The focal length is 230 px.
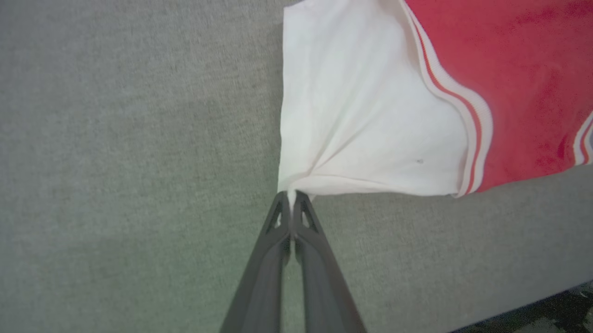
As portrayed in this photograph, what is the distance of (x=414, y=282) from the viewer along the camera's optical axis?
12.7 centimetres

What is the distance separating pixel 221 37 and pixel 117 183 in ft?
0.34

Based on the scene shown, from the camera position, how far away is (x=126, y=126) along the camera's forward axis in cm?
13.0

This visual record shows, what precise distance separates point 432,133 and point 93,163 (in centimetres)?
19.0

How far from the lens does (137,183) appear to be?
0.13 m

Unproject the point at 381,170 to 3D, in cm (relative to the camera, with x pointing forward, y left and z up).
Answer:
(12.0, -4.6, -0.6)

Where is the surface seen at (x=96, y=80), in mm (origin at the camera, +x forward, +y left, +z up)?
(136, 123, 49)

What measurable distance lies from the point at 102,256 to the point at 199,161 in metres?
0.07

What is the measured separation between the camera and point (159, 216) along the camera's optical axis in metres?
0.12

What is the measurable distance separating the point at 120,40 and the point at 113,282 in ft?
0.48

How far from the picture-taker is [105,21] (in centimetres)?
14.6

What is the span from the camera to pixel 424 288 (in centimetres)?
12.7

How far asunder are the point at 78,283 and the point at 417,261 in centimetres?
19.1

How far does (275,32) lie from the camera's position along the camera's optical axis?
140 millimetres

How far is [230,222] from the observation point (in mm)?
125

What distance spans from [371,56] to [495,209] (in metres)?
0.12

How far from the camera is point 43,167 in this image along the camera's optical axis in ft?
0.42

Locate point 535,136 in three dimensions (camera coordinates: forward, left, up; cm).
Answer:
(12.4, -13.8, 1.4)
